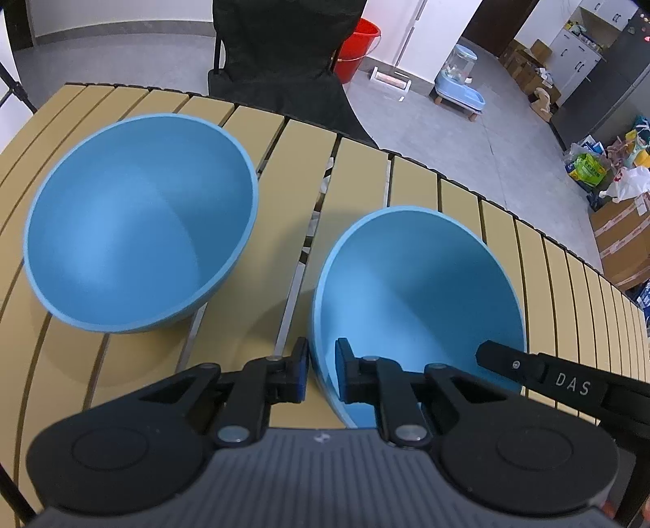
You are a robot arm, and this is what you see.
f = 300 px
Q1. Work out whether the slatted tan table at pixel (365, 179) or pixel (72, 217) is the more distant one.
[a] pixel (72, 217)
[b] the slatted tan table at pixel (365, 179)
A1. b

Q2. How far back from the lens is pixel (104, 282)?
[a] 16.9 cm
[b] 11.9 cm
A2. a

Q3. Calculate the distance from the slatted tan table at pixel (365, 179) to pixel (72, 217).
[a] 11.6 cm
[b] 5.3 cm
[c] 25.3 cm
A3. c

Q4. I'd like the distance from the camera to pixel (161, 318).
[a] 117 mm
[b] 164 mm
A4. a

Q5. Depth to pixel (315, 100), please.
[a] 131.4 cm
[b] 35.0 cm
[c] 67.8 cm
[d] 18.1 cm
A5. c

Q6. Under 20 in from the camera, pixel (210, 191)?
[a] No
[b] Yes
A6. b

